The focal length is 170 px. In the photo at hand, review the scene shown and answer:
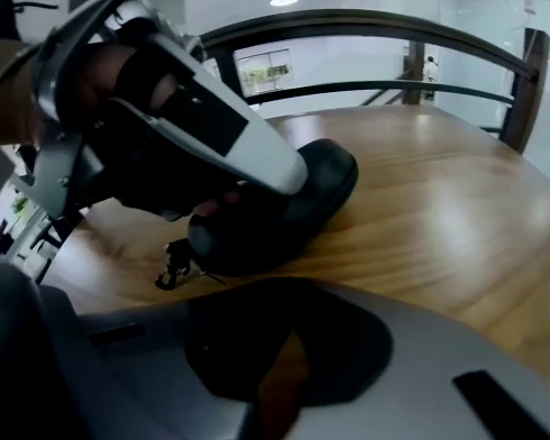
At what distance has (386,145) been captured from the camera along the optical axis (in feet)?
0.716

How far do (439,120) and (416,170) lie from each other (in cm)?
29.3

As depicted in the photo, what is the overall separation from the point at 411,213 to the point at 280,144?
13.7 centimetres

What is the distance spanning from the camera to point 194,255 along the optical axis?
117 mm

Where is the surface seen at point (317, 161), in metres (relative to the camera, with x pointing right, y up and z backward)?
(0.032, 0.045, -0.121)

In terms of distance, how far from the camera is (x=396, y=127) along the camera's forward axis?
10.20 inches

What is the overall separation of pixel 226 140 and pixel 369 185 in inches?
6.23

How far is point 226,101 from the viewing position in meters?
0.072

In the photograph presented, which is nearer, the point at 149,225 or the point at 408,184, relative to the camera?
the point at 408,184

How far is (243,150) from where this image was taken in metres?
0.087

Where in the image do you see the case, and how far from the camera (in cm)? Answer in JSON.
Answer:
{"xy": [305, 195], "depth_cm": 11.7}

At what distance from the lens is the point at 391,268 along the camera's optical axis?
108mm

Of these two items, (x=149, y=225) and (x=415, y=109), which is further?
(x=415, y=109)

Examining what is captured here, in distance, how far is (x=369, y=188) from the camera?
0.166 metres

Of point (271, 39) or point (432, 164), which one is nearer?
point (432, 164)

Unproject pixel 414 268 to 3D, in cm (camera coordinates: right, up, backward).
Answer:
(10.1, -3.9, -10.1)

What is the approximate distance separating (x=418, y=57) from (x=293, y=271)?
2.256 meters

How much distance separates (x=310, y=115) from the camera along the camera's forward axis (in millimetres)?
396
